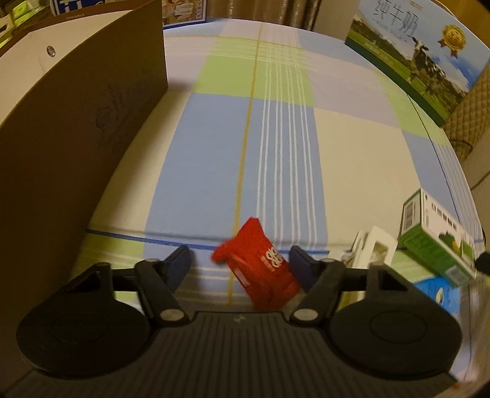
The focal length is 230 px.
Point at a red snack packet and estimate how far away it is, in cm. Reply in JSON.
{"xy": [257, 269], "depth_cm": 14.1}
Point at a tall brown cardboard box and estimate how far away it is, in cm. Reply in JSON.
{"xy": [77, 138], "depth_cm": 12.0}
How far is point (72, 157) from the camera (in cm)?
12.1
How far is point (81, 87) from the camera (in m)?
0.107
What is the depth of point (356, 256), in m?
0.147
